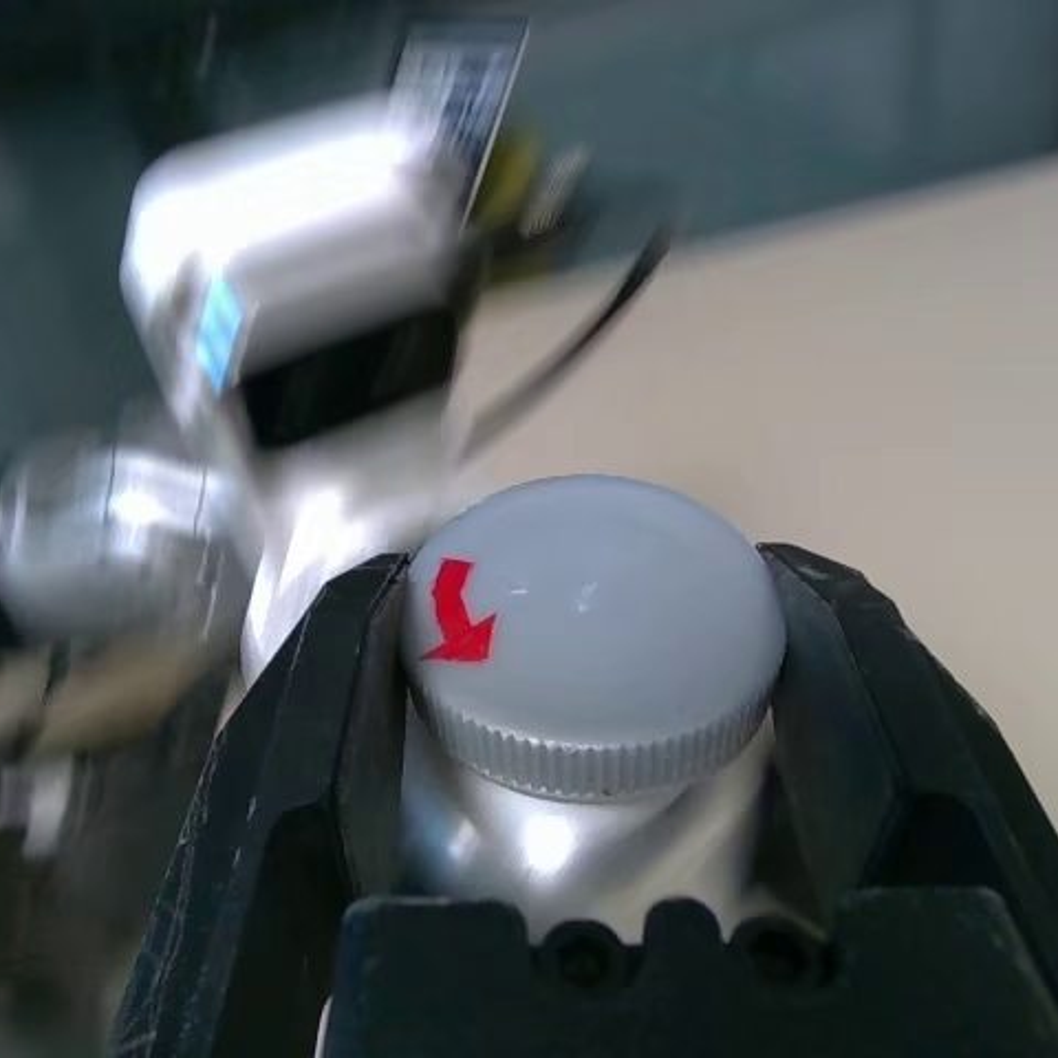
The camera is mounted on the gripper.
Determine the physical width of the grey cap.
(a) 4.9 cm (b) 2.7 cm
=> a
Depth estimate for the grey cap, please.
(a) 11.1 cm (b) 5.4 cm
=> a
